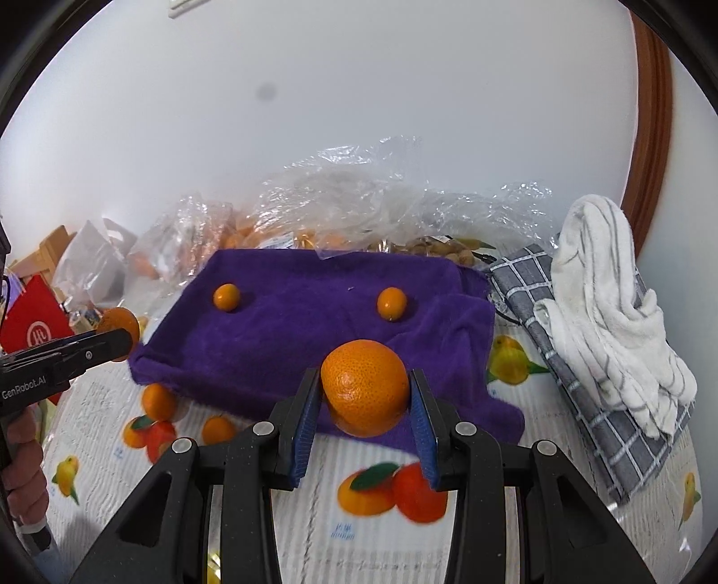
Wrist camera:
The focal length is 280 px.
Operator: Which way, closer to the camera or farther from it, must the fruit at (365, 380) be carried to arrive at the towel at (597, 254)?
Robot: farther
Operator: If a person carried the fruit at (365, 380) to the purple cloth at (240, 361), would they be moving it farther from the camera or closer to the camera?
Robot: farther
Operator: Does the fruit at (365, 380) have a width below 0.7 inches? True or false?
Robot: False
